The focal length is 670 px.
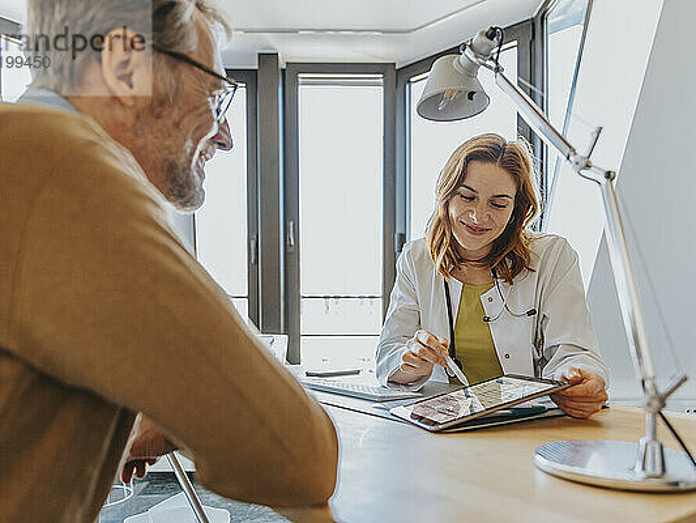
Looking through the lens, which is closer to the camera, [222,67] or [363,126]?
[222,67]

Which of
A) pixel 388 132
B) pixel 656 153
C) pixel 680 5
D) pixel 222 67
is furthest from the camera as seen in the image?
pixel 388 132

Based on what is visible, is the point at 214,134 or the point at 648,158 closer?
the point at 214,134

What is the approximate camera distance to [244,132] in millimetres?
3576

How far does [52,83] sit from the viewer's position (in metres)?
0.65

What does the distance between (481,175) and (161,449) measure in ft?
3.62

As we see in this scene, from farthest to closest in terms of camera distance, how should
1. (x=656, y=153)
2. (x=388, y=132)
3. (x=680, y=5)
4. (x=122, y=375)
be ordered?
(x=388, y=132)
(x=656, y=153)
(x=680, y=5)
(x=122, y=375)

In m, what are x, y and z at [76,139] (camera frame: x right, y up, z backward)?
(-0.20, 0.09, -0.50)

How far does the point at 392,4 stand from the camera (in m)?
2.86

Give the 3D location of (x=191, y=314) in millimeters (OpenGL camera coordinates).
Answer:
(-115, -39, -492)

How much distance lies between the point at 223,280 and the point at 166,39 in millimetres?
2996

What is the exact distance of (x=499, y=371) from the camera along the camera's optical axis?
1.53 metres

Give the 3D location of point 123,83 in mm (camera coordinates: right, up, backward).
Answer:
(-220, 174, -655)

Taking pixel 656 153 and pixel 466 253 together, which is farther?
pixel 656 153

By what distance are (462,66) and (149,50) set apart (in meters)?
0.67

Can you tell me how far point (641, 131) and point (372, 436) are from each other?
147 centimetres

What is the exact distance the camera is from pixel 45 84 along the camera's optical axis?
2.16ft

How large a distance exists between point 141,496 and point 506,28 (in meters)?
2.52

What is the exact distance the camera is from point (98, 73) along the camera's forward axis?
0.65m

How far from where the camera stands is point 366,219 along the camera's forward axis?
361cm

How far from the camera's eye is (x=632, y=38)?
1920 millimetres

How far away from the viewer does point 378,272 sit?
362 cm

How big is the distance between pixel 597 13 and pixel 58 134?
212cm
